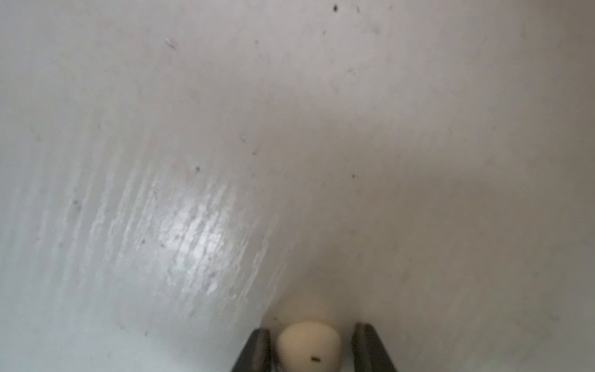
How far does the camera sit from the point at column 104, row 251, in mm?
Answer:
97
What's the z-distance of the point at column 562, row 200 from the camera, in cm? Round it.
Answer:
9
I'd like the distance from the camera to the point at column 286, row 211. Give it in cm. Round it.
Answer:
9
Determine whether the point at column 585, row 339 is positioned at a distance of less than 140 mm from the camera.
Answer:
Yes
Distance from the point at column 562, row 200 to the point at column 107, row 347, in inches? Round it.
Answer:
5
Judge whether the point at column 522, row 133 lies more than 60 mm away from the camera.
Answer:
Yes
